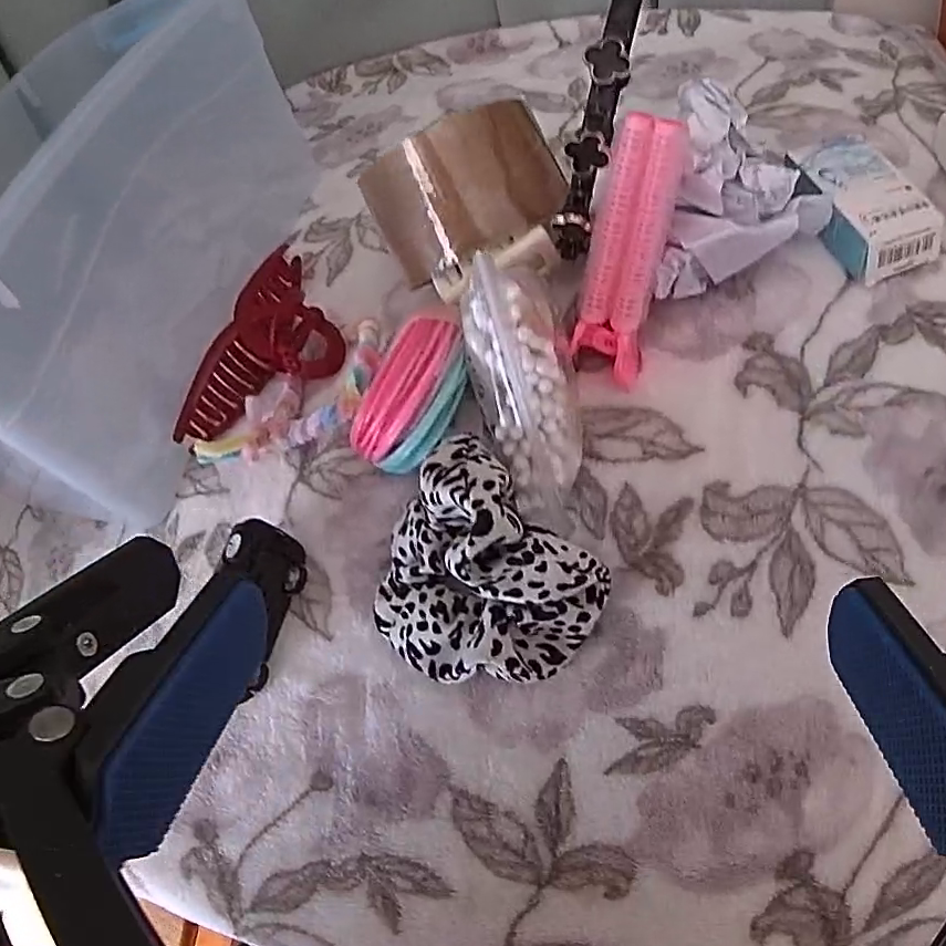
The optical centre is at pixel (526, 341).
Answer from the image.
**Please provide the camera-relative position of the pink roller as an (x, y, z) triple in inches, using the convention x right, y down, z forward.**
[1.3, -2.1, 9.6]

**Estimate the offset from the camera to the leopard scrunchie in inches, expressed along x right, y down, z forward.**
[-0.6, 2.3, 7.8]

